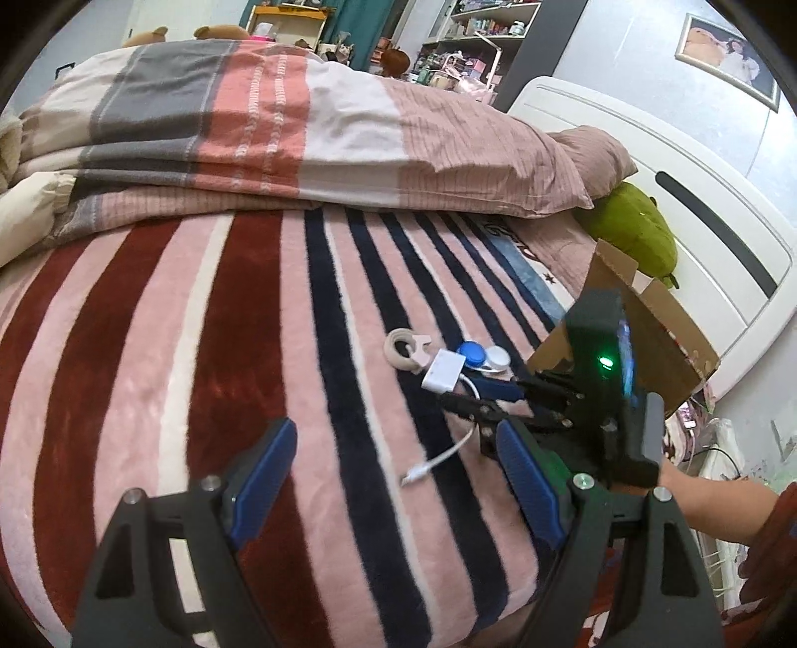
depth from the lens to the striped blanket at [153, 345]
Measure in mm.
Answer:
about 198 mm
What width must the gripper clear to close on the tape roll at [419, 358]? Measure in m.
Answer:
about 0.041 m
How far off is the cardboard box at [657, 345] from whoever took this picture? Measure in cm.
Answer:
about 18.2 cm
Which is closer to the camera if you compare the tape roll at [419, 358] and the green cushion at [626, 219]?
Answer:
the tape roll
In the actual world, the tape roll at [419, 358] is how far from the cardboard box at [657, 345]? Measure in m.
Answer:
about 0.216 m
